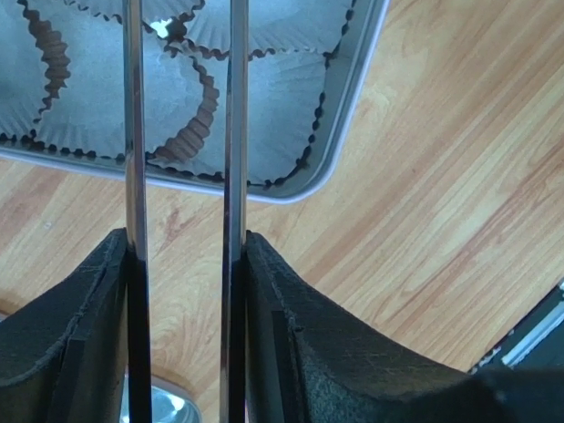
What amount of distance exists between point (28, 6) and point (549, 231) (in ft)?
0.989

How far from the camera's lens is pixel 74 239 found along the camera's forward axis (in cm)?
27.4

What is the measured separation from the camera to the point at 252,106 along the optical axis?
0.821ft

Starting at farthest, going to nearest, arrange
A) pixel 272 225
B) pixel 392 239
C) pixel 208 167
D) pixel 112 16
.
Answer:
pixel 392 239
pixel 272 225
pixel 208 167
pixel 112 16

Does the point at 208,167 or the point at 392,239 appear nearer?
the point at 208,167

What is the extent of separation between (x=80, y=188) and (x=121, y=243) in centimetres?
15.1

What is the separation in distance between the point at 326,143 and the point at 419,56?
8.2cm

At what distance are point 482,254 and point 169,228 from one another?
0.584ft

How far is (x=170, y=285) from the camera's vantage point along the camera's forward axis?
0.299m

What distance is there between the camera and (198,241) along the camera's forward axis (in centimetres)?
29.5

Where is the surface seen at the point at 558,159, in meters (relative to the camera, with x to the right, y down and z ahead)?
(0.147, -0.029, 0.345)

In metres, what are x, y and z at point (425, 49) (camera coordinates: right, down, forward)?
(0.068, -0.079, 0.297)

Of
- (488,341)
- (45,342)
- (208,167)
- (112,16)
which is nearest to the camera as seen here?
(45,342)

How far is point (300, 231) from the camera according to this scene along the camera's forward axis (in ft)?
1.021

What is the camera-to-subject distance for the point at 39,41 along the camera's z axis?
21.1cm

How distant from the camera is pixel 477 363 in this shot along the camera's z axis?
14.99 inches

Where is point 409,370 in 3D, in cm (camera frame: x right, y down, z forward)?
(1.4, 1.8, 7.3)

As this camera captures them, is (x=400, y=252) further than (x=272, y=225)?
Yes

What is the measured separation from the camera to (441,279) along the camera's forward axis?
350 mm

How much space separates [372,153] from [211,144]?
0.094 meters

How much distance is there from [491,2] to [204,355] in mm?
230

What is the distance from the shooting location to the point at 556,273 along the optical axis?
37.4cm

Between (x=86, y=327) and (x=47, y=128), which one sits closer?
(x=86, y=327)
